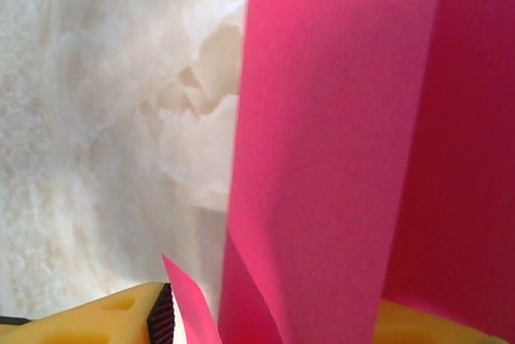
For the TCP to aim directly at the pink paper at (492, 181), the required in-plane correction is 50 millimetres to the right and 29 millimetres up.
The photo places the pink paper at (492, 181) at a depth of 83 millimetres.
